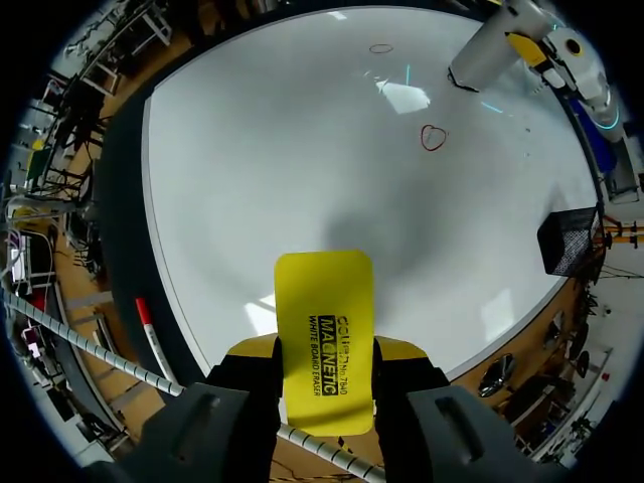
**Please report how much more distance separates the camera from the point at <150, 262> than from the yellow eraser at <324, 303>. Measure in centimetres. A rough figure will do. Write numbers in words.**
Eleven centimetres.

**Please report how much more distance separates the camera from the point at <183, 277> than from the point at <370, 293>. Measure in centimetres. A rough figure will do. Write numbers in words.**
Ten centimetres.

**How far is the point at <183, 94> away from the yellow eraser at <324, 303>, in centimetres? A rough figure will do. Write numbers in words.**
Thirty-five centimetres.

